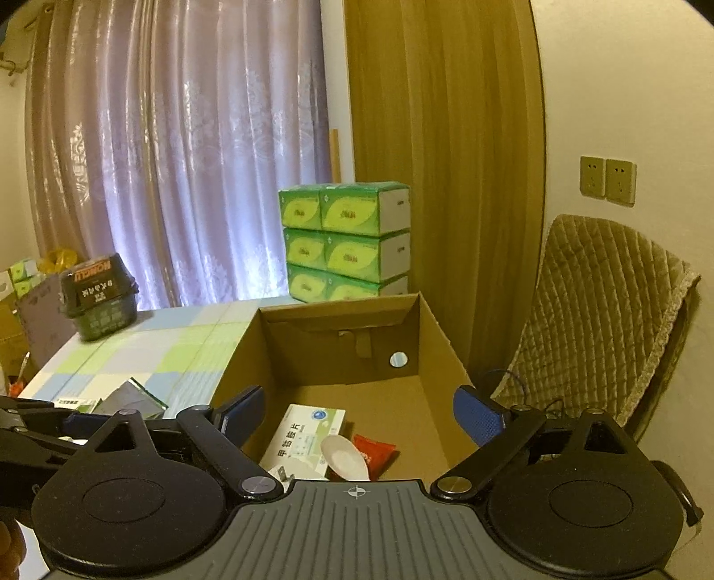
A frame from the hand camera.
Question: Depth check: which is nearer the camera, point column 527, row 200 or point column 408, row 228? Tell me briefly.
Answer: The closer one is point column 408, row 228.

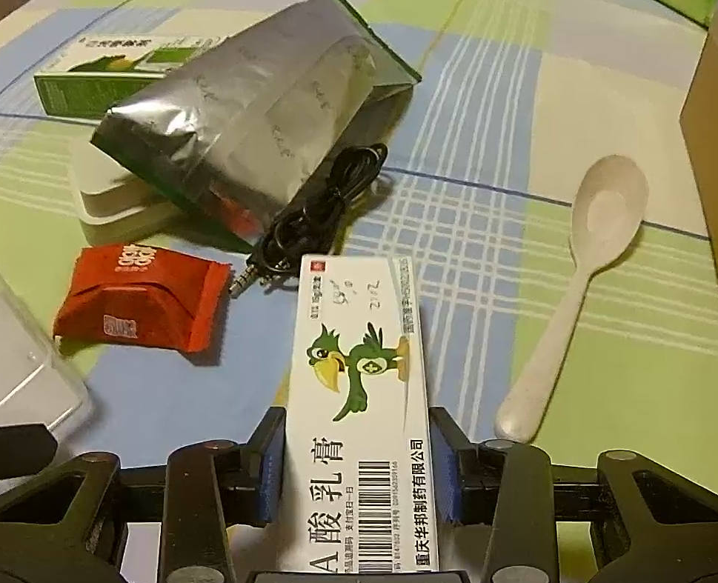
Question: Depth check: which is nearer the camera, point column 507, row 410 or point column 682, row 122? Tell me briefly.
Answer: The closer one is point column 507, row 410.

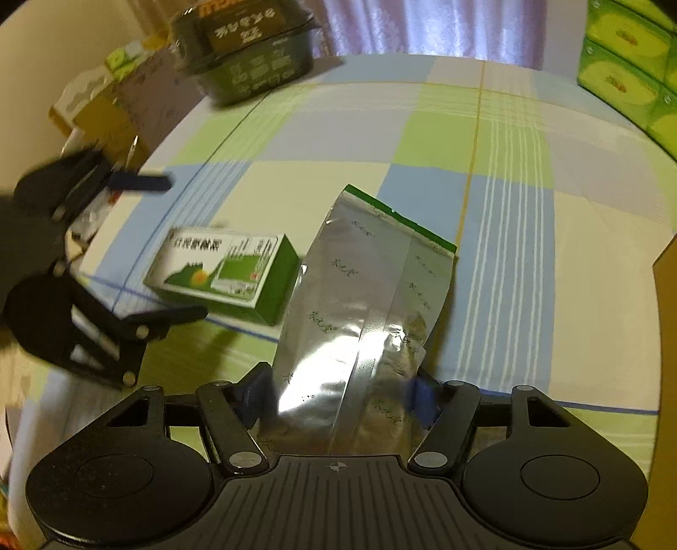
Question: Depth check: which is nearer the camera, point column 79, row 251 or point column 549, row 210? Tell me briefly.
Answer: The closer one is point column 549, row 210.

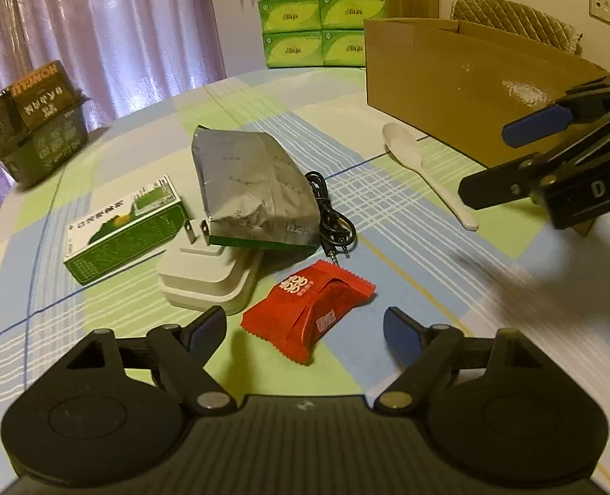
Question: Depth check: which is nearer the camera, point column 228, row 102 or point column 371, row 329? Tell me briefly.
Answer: The closer one is point column 371, row 329.

